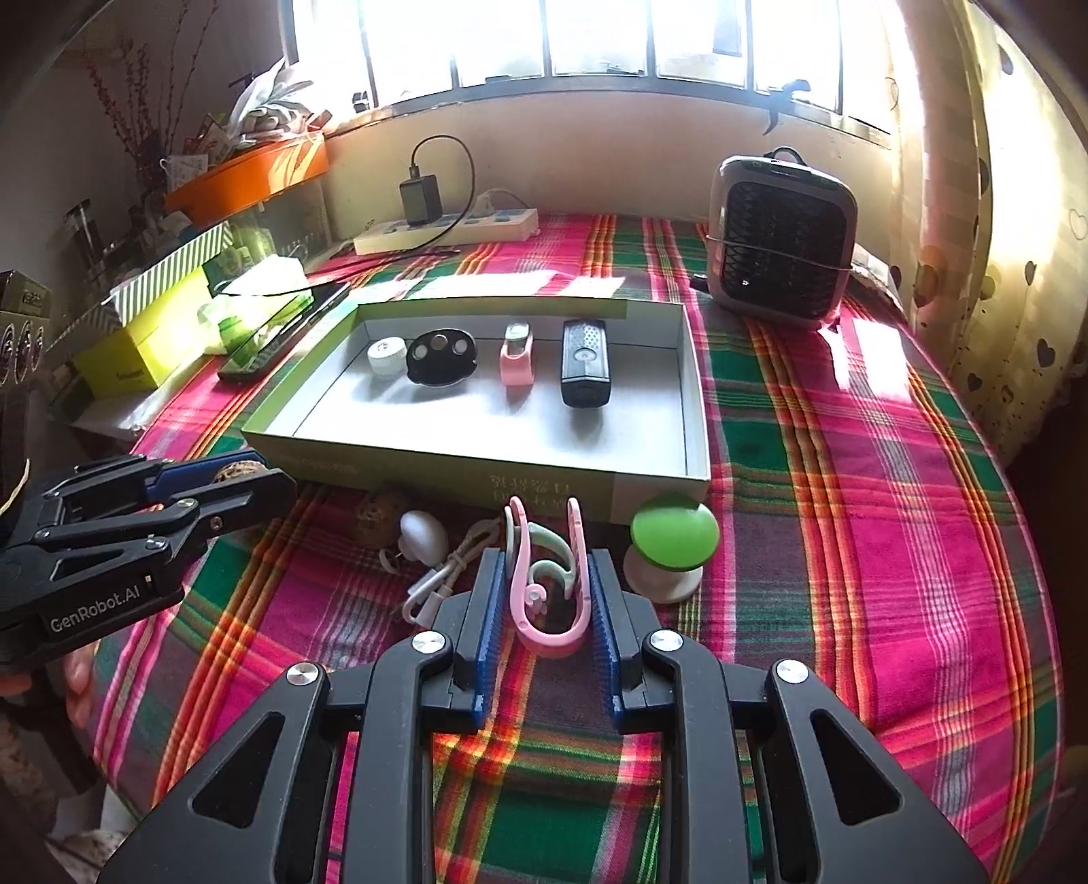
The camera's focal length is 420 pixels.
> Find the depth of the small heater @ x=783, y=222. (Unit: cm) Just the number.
23.2
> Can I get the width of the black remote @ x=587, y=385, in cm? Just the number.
2.5
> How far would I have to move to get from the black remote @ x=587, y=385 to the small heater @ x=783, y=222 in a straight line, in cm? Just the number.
20.1
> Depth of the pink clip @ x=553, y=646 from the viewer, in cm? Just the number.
10.0
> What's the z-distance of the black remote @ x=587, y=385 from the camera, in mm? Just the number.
220
